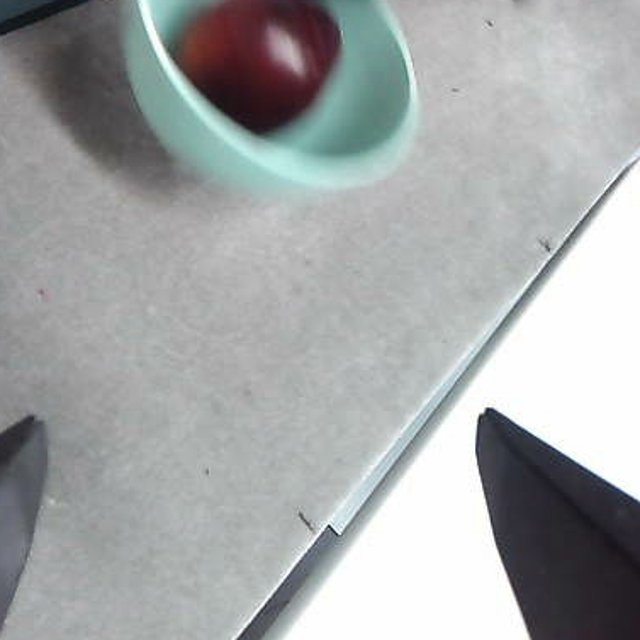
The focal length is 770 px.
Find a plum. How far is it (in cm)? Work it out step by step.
Pixel: (262, 55)
Edges: (214, 2), (313, 101)
Size in pixels = sqrt((313 - 214)^2 + (101 - 2)^2) = 140 px
Actual size ≈ 5.6 cm
Distance from the camera = focal length * actual size / size in pixels = 770 * 5.6 / 140 = 30.8 cm
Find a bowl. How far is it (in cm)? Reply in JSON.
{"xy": [275, 168], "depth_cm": 29.5}
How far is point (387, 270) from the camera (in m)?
0.39
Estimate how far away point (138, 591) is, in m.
0.28
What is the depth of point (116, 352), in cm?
31.2
